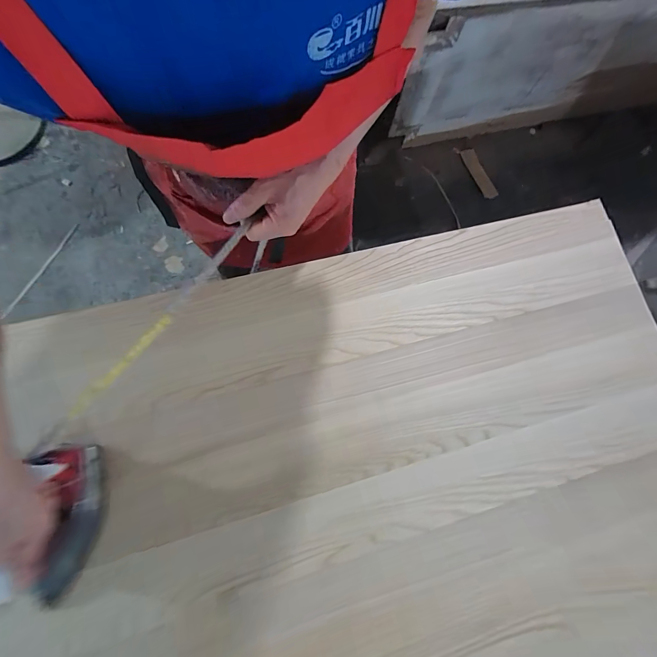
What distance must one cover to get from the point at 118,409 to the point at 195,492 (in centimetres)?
19.6

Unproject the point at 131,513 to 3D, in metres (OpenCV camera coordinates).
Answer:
(-0.305, 0.286, 0.565)

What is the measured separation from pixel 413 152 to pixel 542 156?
620 millimetres

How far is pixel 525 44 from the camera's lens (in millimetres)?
1155

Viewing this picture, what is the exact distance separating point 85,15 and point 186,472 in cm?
63.1

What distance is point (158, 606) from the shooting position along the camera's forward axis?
1.765 feet

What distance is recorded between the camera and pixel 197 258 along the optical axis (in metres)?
1.356

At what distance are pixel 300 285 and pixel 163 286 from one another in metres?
0.914

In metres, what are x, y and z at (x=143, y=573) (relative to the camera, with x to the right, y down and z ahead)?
(-0.275, 0.363, 0.545)

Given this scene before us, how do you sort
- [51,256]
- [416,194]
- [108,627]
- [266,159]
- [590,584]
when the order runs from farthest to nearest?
[416,194] > [51,256] > [590,584] > [108,627] > [266,159]

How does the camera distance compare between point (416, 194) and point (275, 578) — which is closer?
point (275, 578)

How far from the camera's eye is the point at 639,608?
0.550 meters

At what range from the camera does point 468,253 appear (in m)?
0.670

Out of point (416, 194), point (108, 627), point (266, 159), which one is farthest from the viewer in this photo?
point (416, 194)

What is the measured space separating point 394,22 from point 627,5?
1679mm

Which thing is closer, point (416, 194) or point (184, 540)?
point (184, 540)

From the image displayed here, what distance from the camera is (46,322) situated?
54.0cm

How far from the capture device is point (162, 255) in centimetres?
136.4

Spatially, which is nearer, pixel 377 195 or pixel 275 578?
pixel 275 578

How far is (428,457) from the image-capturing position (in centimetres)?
56.8

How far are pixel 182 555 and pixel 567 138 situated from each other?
205.9cm

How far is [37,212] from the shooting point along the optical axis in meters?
1.309

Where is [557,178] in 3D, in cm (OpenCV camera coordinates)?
(109.1, -71.8, 154.0)
